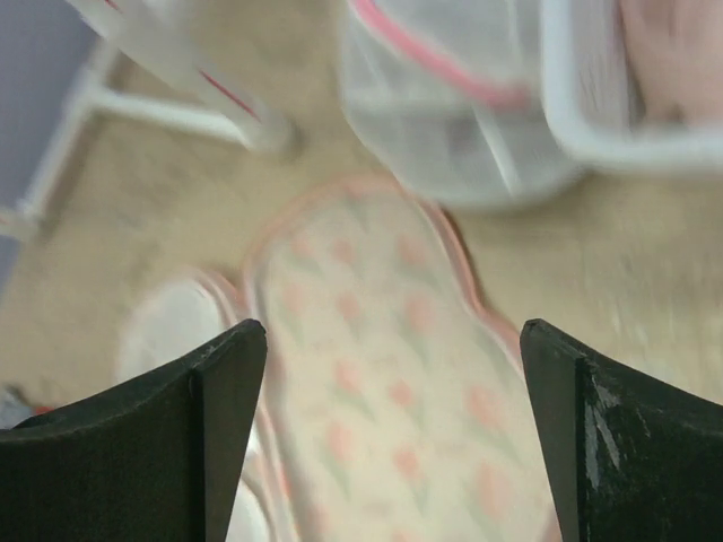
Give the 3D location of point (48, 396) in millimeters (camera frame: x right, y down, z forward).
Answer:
(-334, 135, 543)

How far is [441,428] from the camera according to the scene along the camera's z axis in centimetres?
29.9

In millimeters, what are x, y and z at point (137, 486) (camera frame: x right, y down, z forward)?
(-36, 34, 80)

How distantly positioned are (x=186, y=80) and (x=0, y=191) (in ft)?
1.672

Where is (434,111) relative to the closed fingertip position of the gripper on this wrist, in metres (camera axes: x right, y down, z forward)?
(0.029, -0.102, 0.109)

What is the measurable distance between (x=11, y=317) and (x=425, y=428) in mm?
578

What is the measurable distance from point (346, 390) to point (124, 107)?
0.445 meters

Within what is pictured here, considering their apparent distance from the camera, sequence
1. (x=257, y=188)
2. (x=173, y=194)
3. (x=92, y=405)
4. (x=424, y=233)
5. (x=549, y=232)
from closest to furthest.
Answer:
(x=92, y=405) < (x=549, y=232) < (x=424, y=233) < (x=257, y=188) < (x=173, y=194)

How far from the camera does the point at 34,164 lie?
0.734 metres

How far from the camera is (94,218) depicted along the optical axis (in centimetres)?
59.5

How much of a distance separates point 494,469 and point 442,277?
4.90 inches

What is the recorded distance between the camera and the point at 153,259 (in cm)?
51.1

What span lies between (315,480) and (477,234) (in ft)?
0.660

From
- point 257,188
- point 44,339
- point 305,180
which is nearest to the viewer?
point 305,180

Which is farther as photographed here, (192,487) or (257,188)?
(257,188)

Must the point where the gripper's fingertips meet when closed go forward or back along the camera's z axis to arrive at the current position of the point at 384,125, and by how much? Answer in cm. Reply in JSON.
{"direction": "forward", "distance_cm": 12.6}

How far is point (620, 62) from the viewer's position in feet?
0.831

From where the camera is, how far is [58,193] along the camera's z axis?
65.0 cm

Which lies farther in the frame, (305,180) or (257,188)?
(257,188)

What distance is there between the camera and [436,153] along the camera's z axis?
0.275m

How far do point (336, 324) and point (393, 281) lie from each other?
0.181 ft

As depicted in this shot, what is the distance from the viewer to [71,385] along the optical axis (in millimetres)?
527

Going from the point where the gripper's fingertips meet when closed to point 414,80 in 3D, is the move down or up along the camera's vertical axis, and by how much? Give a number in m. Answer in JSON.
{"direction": "up", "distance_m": 0.115}

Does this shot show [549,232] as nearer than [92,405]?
No

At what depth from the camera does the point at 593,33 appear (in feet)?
0.751

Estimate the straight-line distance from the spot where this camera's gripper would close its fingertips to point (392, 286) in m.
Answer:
0.201

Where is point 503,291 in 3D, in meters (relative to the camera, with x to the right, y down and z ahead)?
(0.089, 0.013, 0.304)
